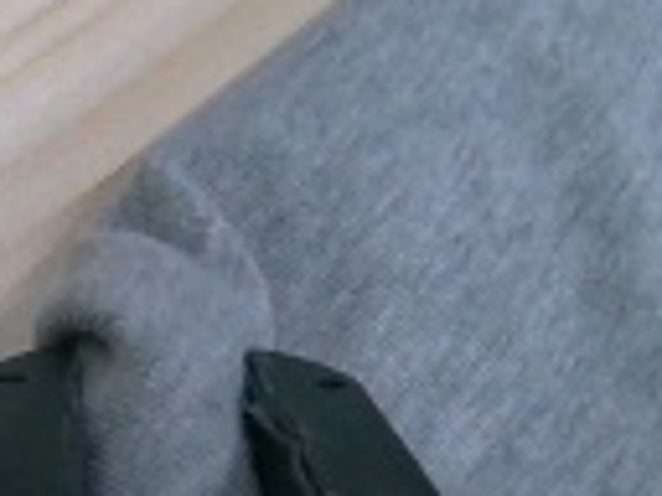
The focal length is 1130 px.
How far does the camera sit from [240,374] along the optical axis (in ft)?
0.323

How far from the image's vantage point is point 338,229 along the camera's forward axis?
0.116 m

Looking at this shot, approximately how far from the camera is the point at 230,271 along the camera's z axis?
0.107m

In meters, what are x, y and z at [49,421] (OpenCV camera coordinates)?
(-0.022, 0.013, 0.084)

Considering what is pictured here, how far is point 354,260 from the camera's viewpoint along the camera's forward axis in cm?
11.4

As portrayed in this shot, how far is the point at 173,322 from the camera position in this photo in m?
0.098

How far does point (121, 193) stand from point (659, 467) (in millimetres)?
60

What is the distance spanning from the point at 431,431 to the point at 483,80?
0.164 ft

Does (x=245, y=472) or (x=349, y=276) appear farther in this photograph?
(x=349, y=276)

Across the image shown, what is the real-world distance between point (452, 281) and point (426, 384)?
0.52 inches

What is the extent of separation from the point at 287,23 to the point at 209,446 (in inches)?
3.33

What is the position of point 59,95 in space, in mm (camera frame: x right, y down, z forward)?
(-34, -19, 140)

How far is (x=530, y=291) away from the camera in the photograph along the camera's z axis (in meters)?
0.121

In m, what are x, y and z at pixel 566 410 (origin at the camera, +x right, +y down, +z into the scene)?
(0.022, 0.016, 0.113)

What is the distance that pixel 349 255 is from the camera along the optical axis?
115 millimetres

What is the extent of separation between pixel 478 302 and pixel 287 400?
3.1 cm

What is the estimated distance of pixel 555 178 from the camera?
13.5 cm

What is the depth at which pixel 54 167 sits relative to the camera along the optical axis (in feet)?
0.439
